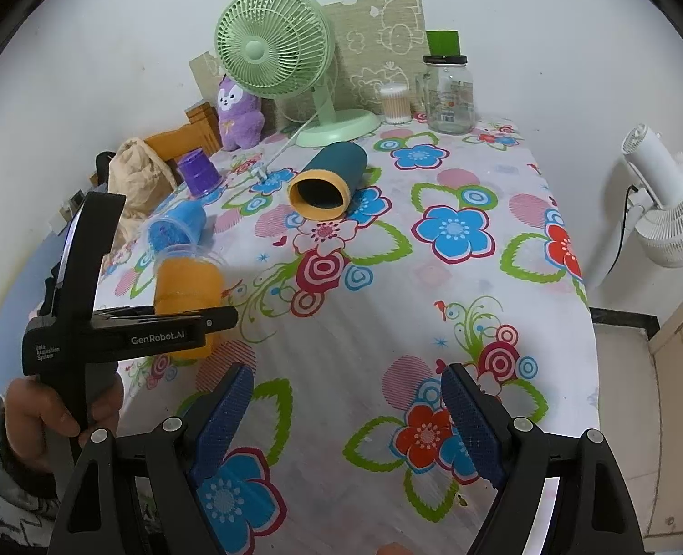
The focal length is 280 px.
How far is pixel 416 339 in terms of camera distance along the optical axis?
0.187 m

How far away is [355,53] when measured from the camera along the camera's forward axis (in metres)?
0.450

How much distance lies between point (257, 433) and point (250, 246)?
206 millimetres

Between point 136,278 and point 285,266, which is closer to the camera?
point 285,266

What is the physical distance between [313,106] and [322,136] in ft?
0.619

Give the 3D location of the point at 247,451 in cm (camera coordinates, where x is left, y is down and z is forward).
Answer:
(6.6, 11.8, 15.7)

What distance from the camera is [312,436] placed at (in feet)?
0.518

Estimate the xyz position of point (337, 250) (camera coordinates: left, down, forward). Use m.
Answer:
(0.004, -0.025, 0.266)

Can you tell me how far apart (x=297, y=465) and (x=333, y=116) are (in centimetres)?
55.4

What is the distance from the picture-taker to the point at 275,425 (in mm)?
167

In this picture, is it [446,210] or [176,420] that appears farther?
[446,210]

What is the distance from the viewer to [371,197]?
316 millimetres

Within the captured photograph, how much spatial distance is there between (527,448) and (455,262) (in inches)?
7.31

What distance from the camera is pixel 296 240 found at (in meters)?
0.292

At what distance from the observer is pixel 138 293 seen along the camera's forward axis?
31.7 cm

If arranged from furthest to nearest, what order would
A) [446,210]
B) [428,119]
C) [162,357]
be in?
1. [428,119]
2. [446,210]
3. [162,357]

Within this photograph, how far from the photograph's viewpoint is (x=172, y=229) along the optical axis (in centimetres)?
34.6

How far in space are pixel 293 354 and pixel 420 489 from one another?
130 mm

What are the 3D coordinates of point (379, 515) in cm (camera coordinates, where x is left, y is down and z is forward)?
(-2.1, 13.5, 11.5)

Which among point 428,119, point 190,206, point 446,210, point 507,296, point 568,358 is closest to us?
point 568,358

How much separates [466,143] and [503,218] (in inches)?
7.87

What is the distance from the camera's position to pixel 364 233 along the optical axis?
27.5cm
